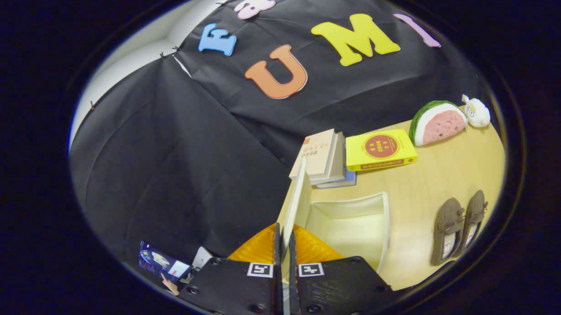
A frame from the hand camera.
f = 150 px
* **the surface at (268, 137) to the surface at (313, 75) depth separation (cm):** 40.5
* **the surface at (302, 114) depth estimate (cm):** 83.2
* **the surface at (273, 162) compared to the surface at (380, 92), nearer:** surface at (380, 92)
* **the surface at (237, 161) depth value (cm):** 97.0
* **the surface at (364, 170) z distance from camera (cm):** 51.1
